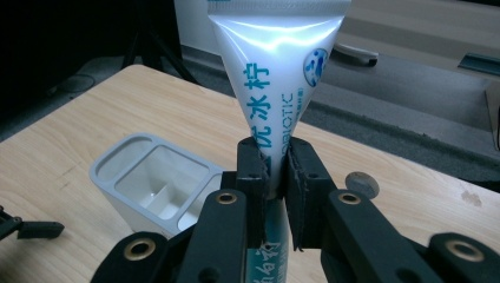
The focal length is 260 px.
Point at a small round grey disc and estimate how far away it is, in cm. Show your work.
Location: (361, 183)
Endpoints: (347, 177), (378, 190)
Apparent size = √((378 - 347)² + (190 - 177)²) = 34 px
Physical size ≈ 4.8 cm
Depth = focal length × physical size / apparent size = 260 × 4.8 / 34 = 36.7 cm
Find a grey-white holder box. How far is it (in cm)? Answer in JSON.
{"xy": [138, 186], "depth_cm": 27.7}
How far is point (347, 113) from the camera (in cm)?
140.3
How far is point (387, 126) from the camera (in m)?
1.341
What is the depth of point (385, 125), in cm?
134.5
